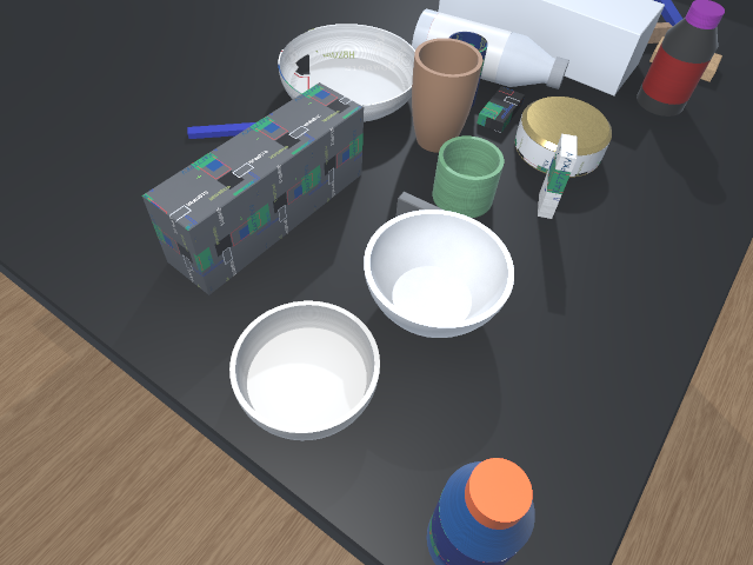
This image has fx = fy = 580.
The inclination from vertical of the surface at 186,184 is 90 degrees.
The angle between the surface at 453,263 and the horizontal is 54 degrees.
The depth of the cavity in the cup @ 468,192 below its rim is 4.1 cm.
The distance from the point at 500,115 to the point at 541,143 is 7.0 cm.
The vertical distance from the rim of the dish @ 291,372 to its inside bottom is 2.3 cm.
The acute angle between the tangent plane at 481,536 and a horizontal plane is 60 degrees.
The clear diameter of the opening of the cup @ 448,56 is 5.2 cm.
